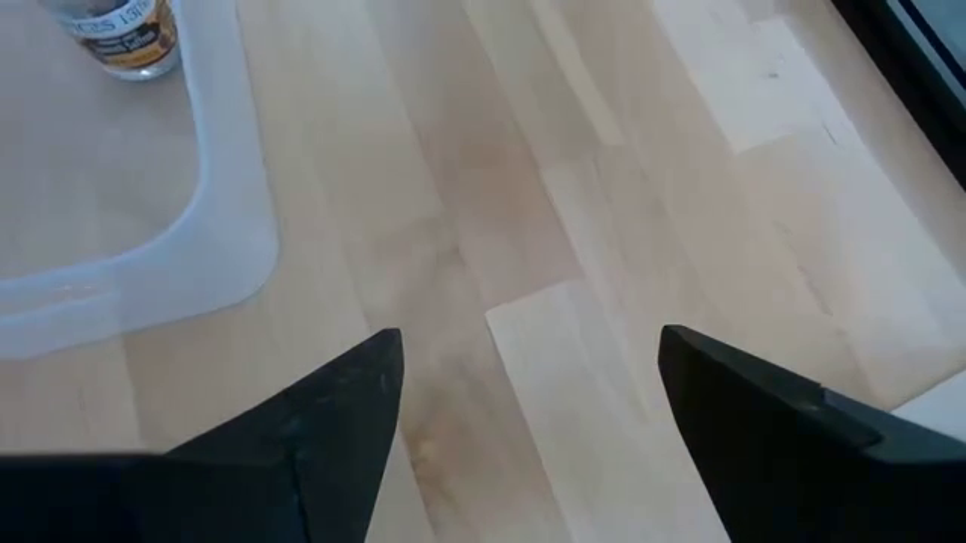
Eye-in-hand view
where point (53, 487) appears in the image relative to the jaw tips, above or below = Below.
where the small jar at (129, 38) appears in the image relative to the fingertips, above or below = Above.
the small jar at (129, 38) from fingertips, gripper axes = 6.2 inches to the left, 3.0 inches up and 5.0 inches forward.
